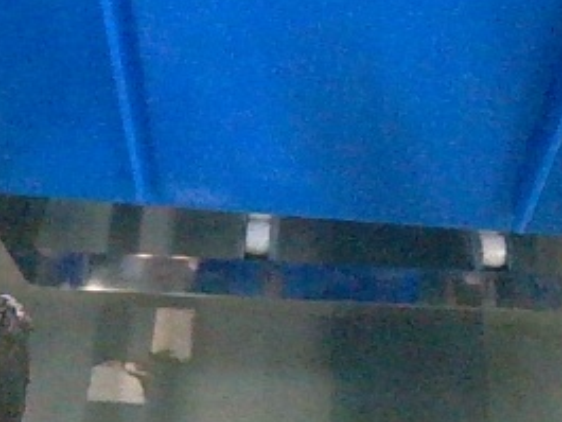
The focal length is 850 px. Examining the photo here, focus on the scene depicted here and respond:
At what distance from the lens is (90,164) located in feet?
0.990

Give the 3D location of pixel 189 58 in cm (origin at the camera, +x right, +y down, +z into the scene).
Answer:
(-2.7, -4.6, 25.2)

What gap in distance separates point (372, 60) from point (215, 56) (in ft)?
0.152

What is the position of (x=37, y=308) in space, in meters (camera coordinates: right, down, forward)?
(-0.293, 0.116, 1.044)

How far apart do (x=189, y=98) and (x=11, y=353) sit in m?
0.177

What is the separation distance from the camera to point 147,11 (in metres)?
0.238

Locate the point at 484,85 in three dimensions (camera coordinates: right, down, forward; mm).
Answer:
(61, -37, 250)

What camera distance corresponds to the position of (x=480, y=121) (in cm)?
26.4

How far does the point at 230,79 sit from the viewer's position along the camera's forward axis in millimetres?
259

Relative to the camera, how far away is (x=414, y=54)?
241 mm

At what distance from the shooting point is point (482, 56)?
24.0cm

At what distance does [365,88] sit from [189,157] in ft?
0.230

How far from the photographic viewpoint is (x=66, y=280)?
0.788 metres

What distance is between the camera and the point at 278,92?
0.261 meters

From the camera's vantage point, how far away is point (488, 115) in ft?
0.855
